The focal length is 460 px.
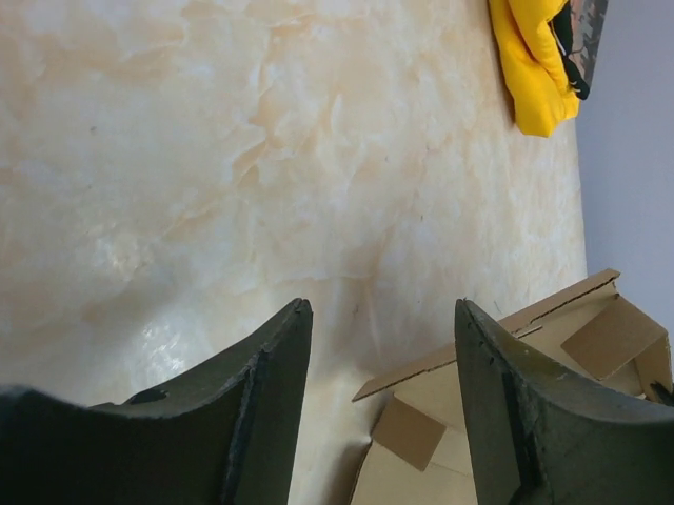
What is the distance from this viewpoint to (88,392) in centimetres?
14.4

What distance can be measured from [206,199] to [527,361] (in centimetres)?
12.7

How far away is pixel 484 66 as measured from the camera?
0.365 m

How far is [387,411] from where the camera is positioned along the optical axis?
25.2 centimetres

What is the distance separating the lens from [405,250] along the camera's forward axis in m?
0.279

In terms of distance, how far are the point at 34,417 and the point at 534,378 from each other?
73 millimetres

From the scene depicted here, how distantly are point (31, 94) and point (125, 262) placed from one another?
0.053 m

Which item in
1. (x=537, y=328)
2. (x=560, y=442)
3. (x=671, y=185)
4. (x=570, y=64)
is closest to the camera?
(x=560, y=442)

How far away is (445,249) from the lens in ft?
1.046

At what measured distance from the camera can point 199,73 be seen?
169 millimetres

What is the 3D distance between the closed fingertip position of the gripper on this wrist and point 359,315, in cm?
9.7

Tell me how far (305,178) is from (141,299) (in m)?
0.090

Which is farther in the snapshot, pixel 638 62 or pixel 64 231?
pixel 638 62

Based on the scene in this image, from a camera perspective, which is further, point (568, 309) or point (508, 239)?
point (508, 239)

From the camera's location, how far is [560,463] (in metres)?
0.058

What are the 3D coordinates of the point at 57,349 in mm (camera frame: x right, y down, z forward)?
(-79, 28, 137)

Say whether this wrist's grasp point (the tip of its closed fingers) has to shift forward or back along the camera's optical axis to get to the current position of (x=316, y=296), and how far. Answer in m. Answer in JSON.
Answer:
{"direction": "forward", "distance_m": 0.070}

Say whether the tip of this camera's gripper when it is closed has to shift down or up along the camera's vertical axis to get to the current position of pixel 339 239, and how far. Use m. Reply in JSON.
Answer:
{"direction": "up", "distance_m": 0.026}

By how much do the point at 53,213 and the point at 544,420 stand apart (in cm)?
13.6

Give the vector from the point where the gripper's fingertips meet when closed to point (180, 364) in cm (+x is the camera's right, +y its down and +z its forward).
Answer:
(-7.0, 2.0, 1.8)

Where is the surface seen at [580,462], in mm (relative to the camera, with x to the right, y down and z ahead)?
(30, 26, 52)

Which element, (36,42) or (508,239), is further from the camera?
(508,239)

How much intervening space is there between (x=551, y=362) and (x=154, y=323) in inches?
4.94

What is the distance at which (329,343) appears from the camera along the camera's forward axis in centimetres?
22.6

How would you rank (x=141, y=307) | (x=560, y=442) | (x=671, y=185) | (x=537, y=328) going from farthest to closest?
(x=671, y=185) > (x=537, y=328) > (x=141, y=307) > (x=560, y=442)

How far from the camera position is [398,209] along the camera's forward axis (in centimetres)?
27.1

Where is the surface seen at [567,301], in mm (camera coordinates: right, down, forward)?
(107, 23, 200)
